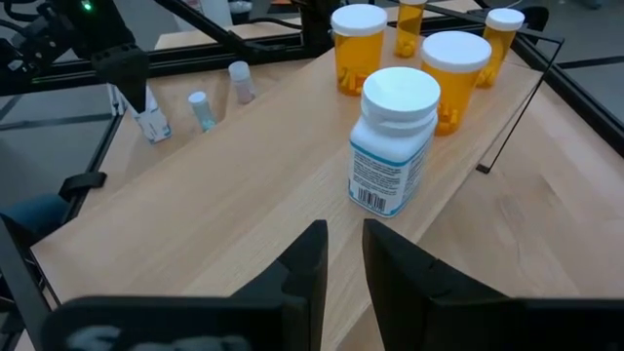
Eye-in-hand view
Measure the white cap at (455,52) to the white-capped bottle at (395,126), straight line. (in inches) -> 3.8 in
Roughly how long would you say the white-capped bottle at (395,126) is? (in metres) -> 0.088 m
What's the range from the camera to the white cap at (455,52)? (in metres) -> 0.209 m
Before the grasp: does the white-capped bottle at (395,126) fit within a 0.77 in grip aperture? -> No
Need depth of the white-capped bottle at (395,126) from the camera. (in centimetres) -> 15.6 cm
